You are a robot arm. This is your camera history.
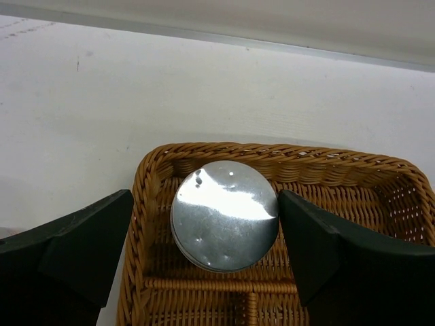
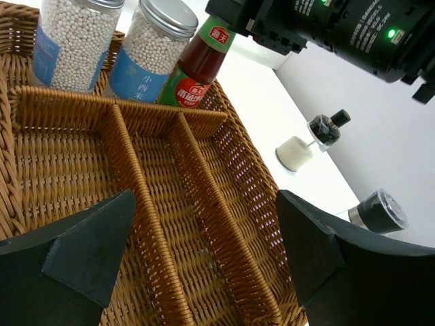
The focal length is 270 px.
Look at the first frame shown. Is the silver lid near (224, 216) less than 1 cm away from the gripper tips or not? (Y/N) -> N
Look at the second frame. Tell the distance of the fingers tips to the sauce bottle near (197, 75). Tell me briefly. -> Measured at the fingertips, my distance to the sauce bottle near (197, 75) is 20.8 cm.
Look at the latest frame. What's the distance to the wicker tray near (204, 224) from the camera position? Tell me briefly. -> The distance between the lens and the wicker tray near (204, 224) is 30.7 cm.
